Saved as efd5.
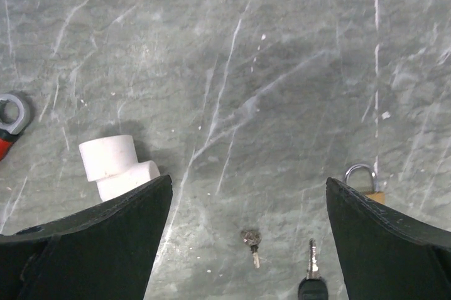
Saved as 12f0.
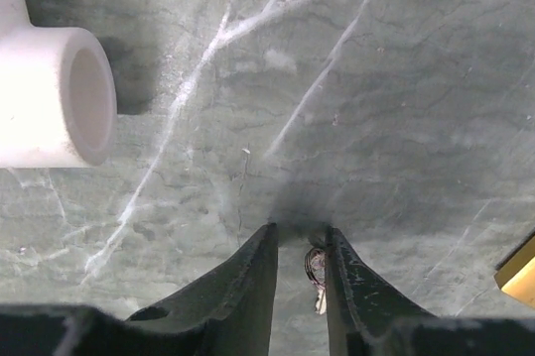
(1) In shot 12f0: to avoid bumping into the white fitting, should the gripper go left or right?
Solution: right
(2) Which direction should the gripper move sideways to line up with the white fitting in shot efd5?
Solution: left
